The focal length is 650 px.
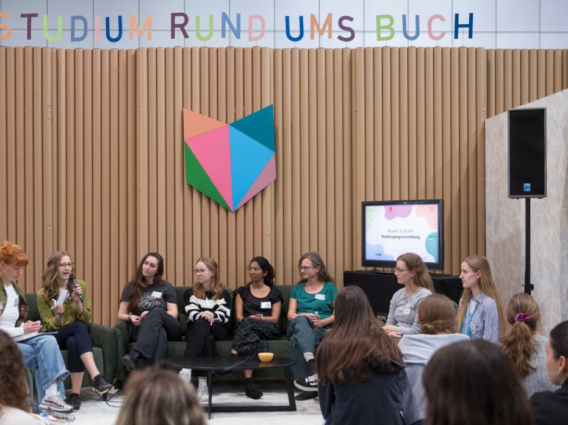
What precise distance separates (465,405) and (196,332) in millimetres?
4160

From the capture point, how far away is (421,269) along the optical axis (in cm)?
491

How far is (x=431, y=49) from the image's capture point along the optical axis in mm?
6395

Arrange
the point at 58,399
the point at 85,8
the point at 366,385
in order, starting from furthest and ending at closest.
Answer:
the point at 85,8
the point at 58,399
the point at 366,385

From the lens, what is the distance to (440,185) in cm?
642

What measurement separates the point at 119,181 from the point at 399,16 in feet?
18.8

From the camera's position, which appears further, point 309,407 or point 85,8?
point 85,8

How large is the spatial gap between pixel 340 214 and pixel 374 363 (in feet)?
12.3

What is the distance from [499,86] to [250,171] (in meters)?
2.61

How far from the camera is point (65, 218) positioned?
6.35m

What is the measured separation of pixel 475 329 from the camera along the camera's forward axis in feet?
14.0

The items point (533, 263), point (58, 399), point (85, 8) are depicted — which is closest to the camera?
point (58, 399)

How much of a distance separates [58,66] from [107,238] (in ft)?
5.78

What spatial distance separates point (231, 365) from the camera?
474cm

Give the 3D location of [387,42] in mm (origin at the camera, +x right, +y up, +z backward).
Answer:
(1604, 2654, -10130)

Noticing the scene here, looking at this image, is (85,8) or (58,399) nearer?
(58,399)

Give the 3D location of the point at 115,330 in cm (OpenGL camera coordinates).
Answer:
(-137, -95, -525)

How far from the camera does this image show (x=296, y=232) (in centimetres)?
648

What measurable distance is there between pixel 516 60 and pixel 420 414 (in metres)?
4.51

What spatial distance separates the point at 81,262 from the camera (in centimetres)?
637

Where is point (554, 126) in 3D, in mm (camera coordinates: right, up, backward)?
(2191, 698, -5269)

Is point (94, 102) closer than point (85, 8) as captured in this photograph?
Yes

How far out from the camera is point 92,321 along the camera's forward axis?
6377 mm
